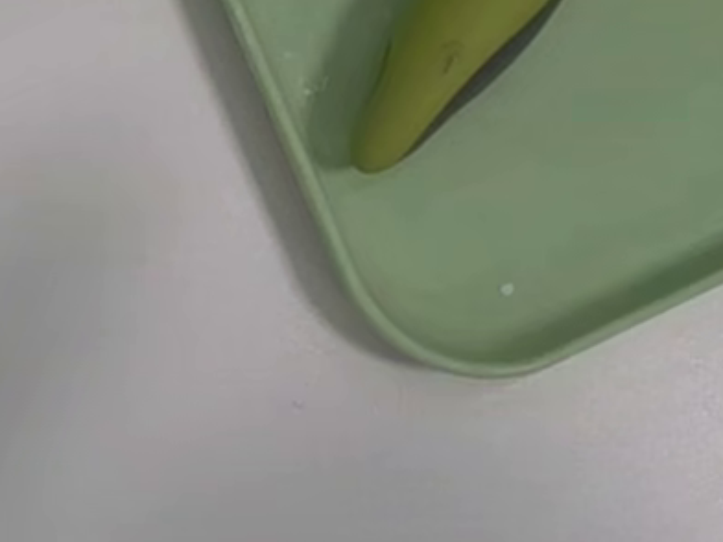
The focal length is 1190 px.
[request] What's the camera's distance to the surface at 639,511 (m)?
[reply] 0.267
[request] How far away from the viewer does the surface at 469,349 sit (m)?
[reply] 0.258
[request] Camera distance of the surface at 687,306 (m)?
[reply] 0.272
[request] distance from the surface at 26,148 to the surface at 192,463 (m)?
[reply] 0.074
[request] What's the length of the vector from the surface at 685,63 to the surface at 43,100 (m)?
[reply] 0.143
